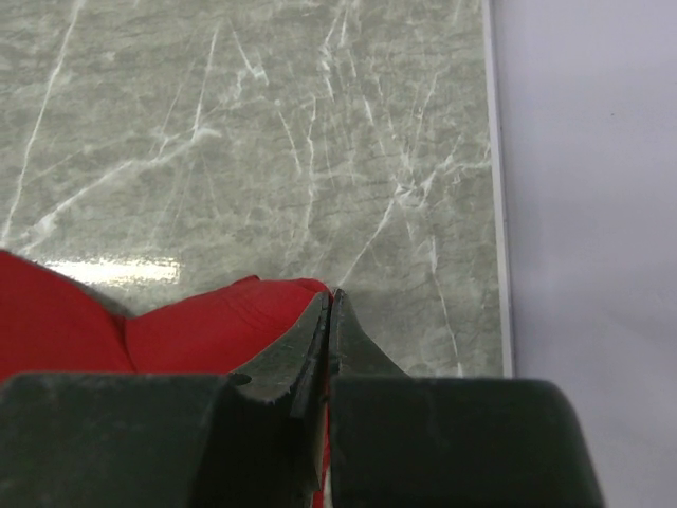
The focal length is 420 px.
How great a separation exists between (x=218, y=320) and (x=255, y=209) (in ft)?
0.319

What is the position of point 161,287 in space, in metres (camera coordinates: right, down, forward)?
(-0.146, 0.028, 0.327)

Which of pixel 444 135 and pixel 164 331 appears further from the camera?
pixel 444 135

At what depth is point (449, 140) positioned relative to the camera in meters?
0.370

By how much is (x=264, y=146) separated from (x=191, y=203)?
7.6 centimetres

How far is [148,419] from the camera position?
32 millimetres

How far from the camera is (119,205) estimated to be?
0.328 meters

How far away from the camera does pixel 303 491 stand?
76 millimetres

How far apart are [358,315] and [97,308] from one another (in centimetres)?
19.7

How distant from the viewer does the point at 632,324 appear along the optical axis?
25.6cm

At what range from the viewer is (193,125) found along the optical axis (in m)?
0.342

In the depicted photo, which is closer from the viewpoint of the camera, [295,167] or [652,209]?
[652,209]

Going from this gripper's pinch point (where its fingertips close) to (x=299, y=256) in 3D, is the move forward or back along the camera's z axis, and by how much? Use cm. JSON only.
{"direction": "forward", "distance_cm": 19.4}

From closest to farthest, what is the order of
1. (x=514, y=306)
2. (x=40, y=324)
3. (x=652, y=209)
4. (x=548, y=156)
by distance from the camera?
(x=652, y=209) < (x=40, y=324) < (x=548, y=156) < (x=514, y=306)

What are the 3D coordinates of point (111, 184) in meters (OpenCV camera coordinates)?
(-0.188, -0.054, 0.329)

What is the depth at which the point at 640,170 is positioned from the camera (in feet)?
0.817

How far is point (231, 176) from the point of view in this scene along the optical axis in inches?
13.46

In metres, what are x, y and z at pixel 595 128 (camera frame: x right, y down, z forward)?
(0.171, -0.085, 0.285)

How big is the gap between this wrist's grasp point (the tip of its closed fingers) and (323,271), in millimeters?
196

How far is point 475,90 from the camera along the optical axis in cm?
37.8

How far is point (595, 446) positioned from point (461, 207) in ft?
0.669

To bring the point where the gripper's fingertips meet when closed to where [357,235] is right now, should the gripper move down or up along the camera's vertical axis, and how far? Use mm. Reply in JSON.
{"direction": "up", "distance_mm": 32}

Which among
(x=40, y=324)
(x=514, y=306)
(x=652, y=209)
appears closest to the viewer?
(x=652, y=209)

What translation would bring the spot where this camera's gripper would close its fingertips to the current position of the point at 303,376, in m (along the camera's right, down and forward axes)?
(-0.003, 0.005, -0.070)

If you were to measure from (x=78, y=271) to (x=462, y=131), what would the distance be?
0.339m

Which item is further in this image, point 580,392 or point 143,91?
point 143,91

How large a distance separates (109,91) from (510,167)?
0.348m
